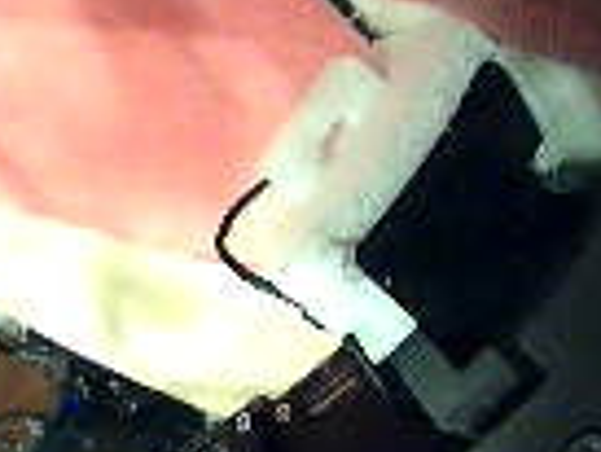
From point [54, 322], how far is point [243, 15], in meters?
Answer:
Approx. 0.351 meters
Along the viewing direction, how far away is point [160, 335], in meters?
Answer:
Approx. 0.267 meters
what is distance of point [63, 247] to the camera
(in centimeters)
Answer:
Approx. 21.8 centimeters
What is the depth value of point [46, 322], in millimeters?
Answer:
Approx. 286 millimeters
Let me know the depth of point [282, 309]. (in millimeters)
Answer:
Approx. 235 millimeters
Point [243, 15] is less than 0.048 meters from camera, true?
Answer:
No
